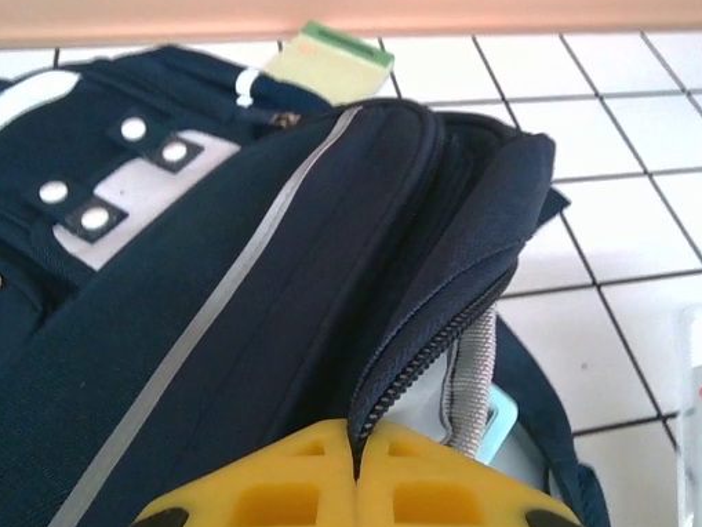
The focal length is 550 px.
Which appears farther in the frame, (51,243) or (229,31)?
(229,31)

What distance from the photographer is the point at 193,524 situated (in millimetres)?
62

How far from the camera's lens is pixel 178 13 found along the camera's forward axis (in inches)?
20.07

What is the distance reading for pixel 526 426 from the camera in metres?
0.331

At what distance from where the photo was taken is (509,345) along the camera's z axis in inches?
13.46

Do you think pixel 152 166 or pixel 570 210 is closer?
pixel 152 166

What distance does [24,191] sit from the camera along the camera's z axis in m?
0.328

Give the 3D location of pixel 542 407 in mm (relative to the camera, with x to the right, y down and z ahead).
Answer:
(115, 86, 327)

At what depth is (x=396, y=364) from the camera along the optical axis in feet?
0.278

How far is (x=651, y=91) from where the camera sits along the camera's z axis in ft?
1.769

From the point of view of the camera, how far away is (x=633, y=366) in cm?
37.3

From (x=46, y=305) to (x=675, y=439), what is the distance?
394 mm

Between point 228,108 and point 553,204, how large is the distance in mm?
266

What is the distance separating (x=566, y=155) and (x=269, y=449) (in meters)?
0.461

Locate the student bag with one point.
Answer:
(188, 316)

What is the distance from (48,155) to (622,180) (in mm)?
445

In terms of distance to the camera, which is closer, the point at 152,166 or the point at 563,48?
the point at 152,166

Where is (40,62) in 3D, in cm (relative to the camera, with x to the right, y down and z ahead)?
(-27.4, -17.7, 47.1)
